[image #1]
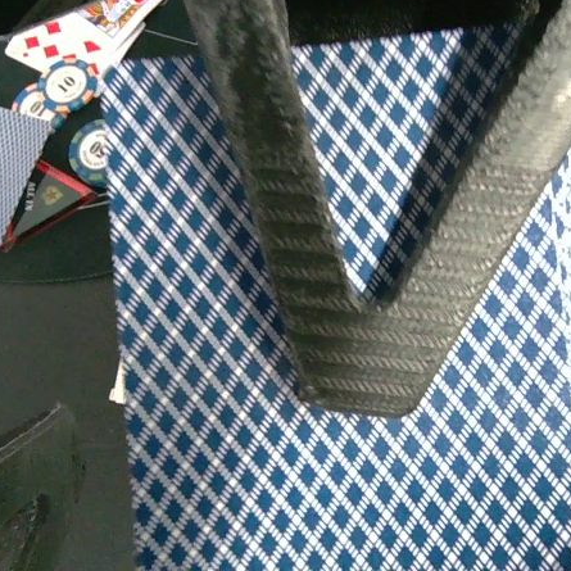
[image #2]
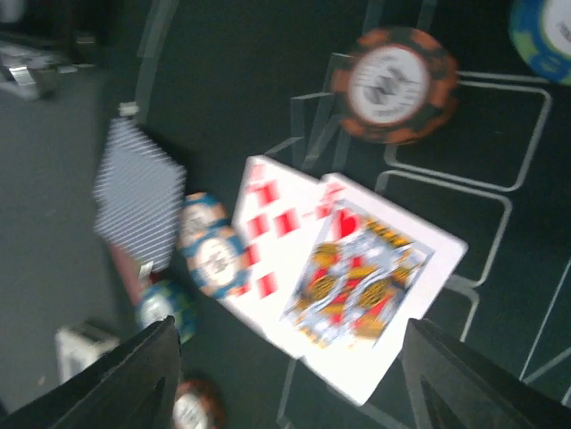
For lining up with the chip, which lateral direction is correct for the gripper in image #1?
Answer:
left
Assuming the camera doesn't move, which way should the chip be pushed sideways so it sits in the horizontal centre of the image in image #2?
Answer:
left
